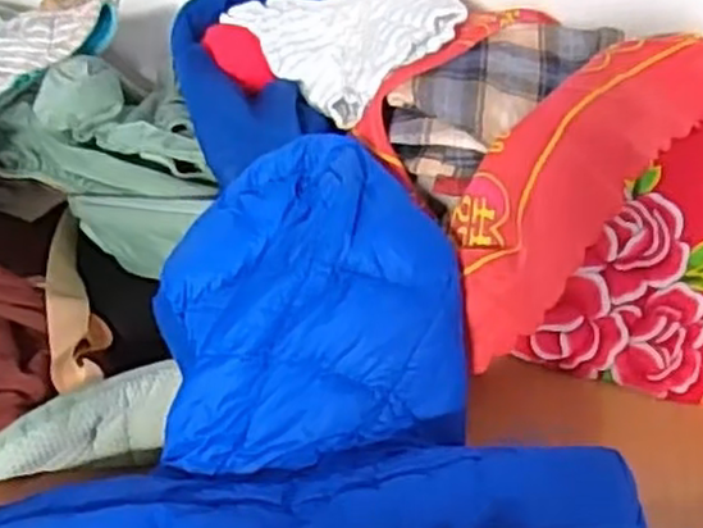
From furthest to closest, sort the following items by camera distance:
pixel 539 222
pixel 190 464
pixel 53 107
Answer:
pixel 53 107 → pixel 539 222 → pixel 190 464

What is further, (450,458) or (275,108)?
(275,108)

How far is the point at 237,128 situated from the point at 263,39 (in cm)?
9.6

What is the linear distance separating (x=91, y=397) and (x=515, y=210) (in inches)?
10.45

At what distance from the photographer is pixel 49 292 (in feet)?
2.00

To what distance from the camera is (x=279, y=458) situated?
504 millimetres

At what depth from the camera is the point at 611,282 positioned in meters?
0.57

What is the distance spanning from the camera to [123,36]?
2.735ft

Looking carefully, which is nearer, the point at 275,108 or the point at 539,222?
the point at 539,222

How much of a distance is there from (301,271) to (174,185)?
0.594ft

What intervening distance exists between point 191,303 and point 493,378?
0.21m

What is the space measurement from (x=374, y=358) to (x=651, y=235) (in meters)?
0.19

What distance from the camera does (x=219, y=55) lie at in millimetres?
701

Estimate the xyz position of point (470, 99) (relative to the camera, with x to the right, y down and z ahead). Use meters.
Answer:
(0.077, -0.105, 0.606)

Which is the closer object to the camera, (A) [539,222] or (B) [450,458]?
(B) [450,458]

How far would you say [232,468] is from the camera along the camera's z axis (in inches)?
19.63

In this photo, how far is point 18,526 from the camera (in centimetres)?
46.3

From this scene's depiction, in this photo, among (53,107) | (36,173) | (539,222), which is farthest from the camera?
(36,173)

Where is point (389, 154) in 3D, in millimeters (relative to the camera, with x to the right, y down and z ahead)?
(24, -68, 587)

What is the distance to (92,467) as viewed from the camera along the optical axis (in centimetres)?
53.9

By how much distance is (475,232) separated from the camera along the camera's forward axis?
58.1 cm

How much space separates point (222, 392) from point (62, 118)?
0.773 feet

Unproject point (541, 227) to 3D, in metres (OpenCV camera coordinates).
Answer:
(0.111, -0.021, 0.547)
